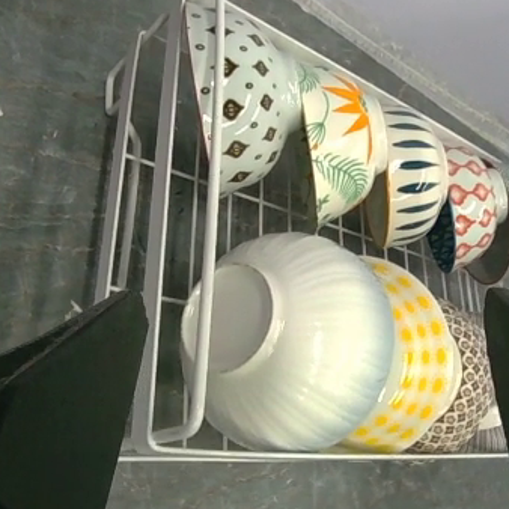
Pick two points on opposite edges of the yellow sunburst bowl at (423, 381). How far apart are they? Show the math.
Real size ≈ 9.8 cm
Edge pixels: (397, 450), (415, 279)
Apparent size = √((415 - 397)² + (450 - 279)²) = 172 px
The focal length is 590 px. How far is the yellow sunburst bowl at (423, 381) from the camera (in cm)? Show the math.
Distance from the camera = focal length · real size / apparent size = 590 · 9.8 / 172 = 33.6 cm
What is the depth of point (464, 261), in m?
0.48
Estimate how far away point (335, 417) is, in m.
0.27
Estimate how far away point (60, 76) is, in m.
0.39
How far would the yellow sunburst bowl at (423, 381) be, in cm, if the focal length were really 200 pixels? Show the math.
Distance from the camera = focal length · real size / apparent size = 200 · 9.8 / 172 = 11.4 cm
